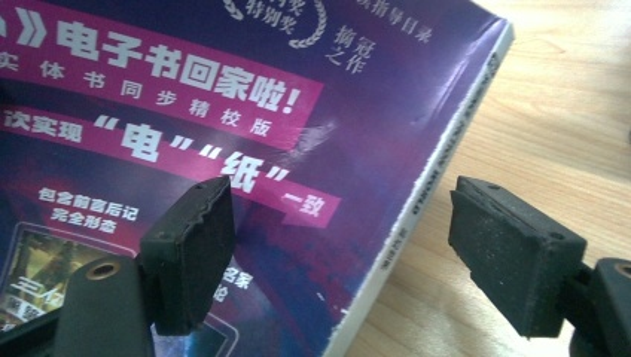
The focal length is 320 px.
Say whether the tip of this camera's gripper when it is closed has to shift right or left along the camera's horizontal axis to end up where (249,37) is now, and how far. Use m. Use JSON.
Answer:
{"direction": "left", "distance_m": 0.029}

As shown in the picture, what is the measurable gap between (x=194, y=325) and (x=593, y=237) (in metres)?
0.144

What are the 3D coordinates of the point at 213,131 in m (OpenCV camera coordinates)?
(-0.033, -0.016, 0.106)

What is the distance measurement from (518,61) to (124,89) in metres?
0.209

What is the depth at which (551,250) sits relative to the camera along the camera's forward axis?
0.058 metres

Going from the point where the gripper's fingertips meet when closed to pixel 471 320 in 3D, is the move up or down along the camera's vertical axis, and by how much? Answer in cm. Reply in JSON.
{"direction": "down", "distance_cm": 4.3}

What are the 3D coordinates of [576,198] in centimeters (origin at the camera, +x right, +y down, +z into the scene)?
(10.9, 0.8, 13.3)

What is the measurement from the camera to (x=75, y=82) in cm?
9.2

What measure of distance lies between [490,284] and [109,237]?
11.5cm

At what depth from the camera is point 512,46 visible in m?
0.202

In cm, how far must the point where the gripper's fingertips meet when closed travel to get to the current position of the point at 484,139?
9.9

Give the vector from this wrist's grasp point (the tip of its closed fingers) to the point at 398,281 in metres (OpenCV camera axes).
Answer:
(0.026, 0.034, 0.021)

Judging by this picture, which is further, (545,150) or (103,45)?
(545,150)

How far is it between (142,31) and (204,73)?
0.019 metres

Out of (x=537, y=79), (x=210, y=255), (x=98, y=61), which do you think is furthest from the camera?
(x=537, y=79)

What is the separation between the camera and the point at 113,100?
9.7 cm

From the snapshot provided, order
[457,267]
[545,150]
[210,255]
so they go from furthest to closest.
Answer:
1. [545,150]
2. [457,267]
3. [210,255]

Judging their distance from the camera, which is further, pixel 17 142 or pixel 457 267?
pixel 457 267

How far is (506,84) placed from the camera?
0.604 ft

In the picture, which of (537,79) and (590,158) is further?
(537,79)

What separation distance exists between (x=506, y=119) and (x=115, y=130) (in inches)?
7.00

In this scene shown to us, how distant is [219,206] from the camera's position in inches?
2.98

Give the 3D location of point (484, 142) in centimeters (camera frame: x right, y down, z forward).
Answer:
(8.7, -1.9, 16.4)

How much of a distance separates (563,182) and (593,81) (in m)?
0.071

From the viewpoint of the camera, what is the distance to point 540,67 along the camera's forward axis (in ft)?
0.605

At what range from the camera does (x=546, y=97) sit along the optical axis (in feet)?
0.557

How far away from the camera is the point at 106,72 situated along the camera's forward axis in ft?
0.304
